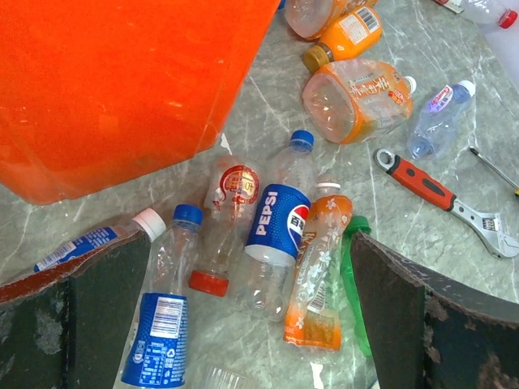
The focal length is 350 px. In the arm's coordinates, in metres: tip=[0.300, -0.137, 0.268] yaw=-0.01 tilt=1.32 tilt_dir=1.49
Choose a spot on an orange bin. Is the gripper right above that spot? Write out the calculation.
Orange bin: at (78, 91)
Going straight down, the gripper lands at: (189, 307)
Gap right in the picture ≈ -0.101 m
Gap up in the picture ≈ 0.110 m
Picture right, in the arm's axes = (cos(yaw), sin(yaw)) = (cos(-0.01), sin(-0.01)) = (1.000, -0.010)
Picture up, in the arm's axes = (-sin(yaw), cos(yaw)) = (0.010, 1.000)
Move = gap right * picture right + gap up * picture up = -0.101 * (1.000, -0.010) + 0.110 * (0.010, 1.000) = (-0.100, 0.111) m
Goal = tip + move = (0.300, -0.137) + (-0.100, 0.111) = (0.200, -0.026) m
Length of the move = sqrt((-0.100)^2 + 0.111^2) = 0.149 m
Lined up (within 0.02 m)? 0.149 >= 0.02, so no
